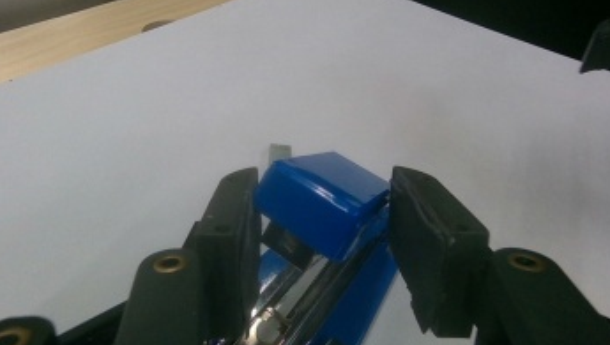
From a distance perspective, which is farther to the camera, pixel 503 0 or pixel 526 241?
pixel 503 0

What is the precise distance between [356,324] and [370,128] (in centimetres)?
15.2

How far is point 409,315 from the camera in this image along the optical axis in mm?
176

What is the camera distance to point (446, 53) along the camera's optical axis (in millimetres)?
381

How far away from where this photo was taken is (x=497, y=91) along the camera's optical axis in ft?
1.139

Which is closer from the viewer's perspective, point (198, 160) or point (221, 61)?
point (198, 160)

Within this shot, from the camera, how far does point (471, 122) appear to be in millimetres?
302

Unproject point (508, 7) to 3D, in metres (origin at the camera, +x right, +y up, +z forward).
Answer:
(0.301, 0.244, 0.580)

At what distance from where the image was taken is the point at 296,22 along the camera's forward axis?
37.1 cm

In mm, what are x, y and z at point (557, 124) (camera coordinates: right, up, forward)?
(209, 40, 325)

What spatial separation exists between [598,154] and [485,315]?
12.03 inches

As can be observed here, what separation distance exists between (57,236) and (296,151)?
0.446 feet

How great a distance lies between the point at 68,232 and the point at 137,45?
0.176 metres

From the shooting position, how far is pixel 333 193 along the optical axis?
0.291 feet

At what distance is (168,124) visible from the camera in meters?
0.236

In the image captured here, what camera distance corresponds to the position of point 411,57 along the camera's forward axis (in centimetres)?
36.1

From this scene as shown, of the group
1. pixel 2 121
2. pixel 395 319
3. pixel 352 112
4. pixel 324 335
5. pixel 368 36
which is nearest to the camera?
pixel 324 335

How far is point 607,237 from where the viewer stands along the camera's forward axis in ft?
0.783

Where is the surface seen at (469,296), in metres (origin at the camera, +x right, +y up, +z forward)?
(0.031, -0.023, 0.073)

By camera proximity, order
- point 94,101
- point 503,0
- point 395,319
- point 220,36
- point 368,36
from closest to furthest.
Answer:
point 395,319, point 94,101, point 220,36, point 368,36, point 503,0

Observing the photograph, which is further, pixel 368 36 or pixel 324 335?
pixel 368 36

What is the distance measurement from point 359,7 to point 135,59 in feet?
0.834

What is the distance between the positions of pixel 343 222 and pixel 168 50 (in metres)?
0.261
